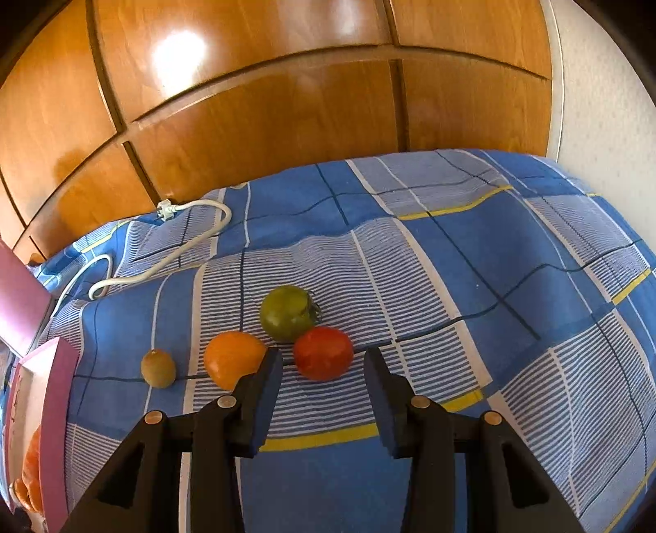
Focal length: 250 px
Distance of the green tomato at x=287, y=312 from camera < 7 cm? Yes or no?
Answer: no
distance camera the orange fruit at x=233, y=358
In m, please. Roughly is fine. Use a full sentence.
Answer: In this image, the depth of the orange fruit at x=233, y=358 is roughly 0.12 m.
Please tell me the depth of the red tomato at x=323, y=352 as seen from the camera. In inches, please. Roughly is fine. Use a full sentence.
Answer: The red tomato at x=323, y=352 is at a depth of 5 in.
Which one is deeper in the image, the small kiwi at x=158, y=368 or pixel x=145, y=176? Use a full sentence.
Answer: Of pixel x=145, y=176 and the small kiwi at x=158, y=368, the one farther from the camera is pixel x=145, y=176.
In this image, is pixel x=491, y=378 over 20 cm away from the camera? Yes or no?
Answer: no
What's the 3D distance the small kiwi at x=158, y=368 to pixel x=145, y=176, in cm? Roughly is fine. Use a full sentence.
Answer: The actual distance between the small kiwi at x=158, y=368 and pixel x=145, y=176 is close to 31 cm.
